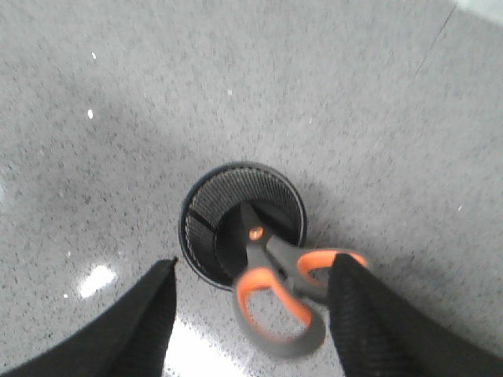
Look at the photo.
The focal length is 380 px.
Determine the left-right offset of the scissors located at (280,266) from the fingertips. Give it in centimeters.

Right by 1.7 cm

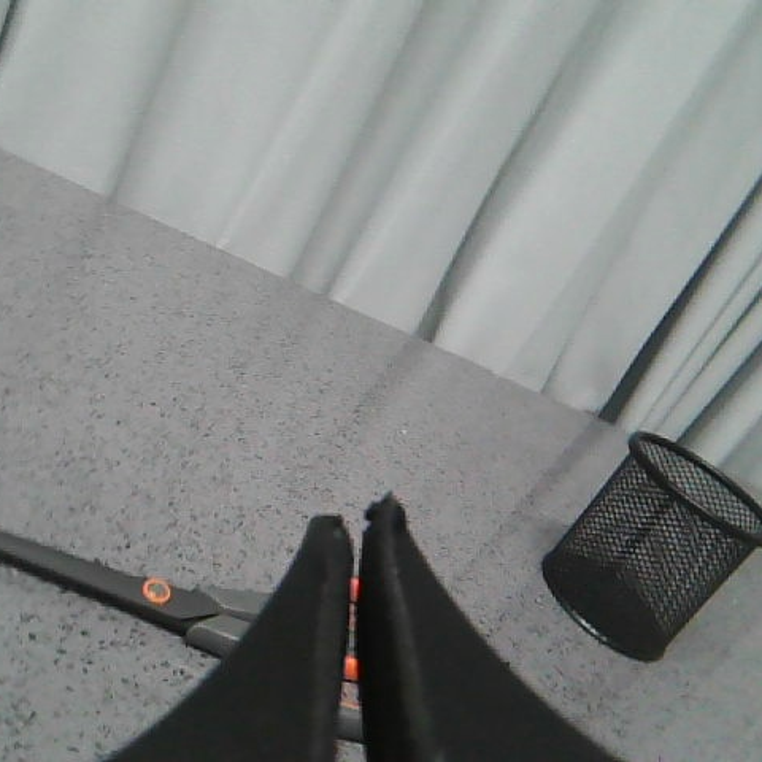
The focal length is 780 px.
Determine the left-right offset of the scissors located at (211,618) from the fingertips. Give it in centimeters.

Left by 5.3 cm

